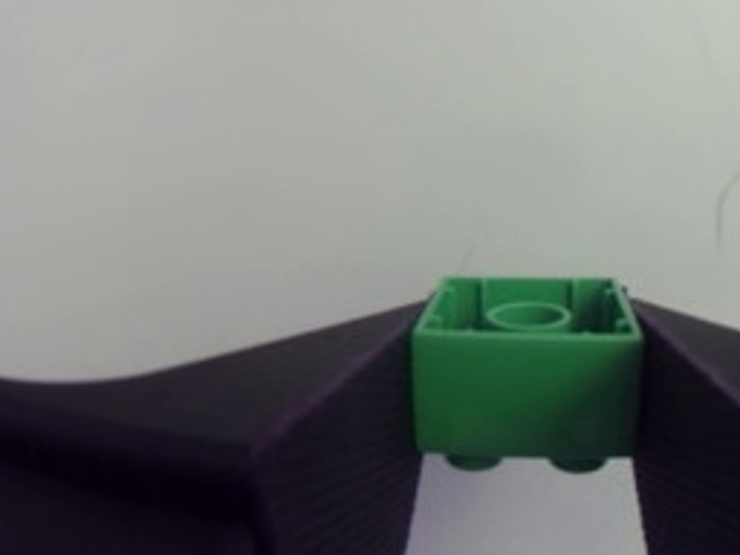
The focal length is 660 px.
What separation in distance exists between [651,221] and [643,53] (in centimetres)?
4.0

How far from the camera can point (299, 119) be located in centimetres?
15.8

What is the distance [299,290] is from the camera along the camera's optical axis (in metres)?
0.16

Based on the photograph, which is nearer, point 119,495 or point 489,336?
point 119,495

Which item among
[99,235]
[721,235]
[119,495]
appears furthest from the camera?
[99,235]

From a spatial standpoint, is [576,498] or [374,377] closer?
[374,377]

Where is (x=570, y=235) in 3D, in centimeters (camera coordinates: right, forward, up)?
(4.6, 14.6, 0.9)

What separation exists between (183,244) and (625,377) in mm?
122

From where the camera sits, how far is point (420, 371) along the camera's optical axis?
0.09 meters

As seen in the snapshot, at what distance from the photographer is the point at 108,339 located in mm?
183

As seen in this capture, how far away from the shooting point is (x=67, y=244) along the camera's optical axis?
0.18 metres

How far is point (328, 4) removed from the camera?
0.499 ft

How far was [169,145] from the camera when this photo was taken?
0.553 feet

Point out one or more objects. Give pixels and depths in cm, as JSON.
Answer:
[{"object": "green brick", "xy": [530, 359], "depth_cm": 8.9}]

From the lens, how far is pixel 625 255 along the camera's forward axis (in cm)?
14.3

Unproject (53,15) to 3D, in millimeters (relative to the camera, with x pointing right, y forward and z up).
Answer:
(-102, 174, 72)

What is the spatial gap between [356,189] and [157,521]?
0.12m

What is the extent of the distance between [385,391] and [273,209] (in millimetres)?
91
